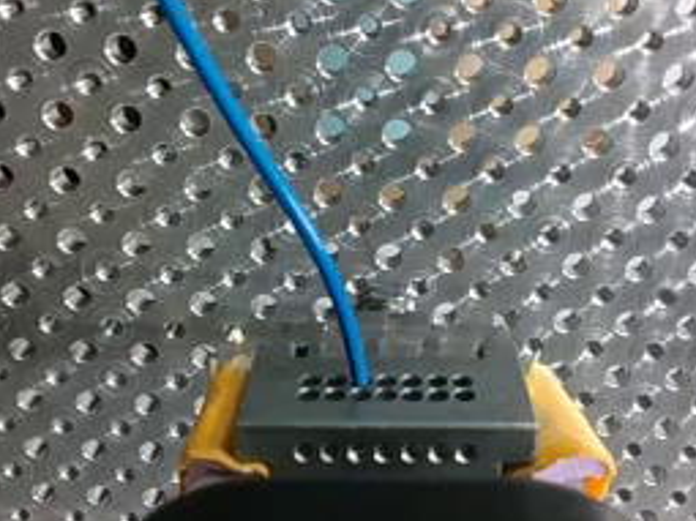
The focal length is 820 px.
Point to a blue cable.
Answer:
(244, 129)

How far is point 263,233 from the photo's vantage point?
0.262m

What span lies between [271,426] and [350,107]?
0.151 meters

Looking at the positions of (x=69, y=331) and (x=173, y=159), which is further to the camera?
(x=69, y=331)

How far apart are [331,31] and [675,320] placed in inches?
5.74

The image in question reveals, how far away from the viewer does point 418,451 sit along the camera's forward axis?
112 mm

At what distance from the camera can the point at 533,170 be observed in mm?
251

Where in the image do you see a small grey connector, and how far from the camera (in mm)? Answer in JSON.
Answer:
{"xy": [386, 402], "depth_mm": 115}

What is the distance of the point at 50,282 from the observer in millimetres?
271

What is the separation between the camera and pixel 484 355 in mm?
126

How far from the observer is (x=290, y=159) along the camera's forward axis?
0.254 metres

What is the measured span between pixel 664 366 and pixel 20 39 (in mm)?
228

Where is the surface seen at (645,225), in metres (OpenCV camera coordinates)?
(0.094, -0.011, 0.257)

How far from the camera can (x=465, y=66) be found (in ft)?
0.785

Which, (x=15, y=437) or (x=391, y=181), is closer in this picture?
(x=391, y=181)

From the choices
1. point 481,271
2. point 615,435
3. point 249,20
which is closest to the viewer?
point 249,20

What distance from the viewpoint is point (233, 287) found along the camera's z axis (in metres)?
0.270

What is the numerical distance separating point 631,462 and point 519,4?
0.166m

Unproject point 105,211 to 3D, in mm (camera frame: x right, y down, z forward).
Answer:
(-77, -16, 264)
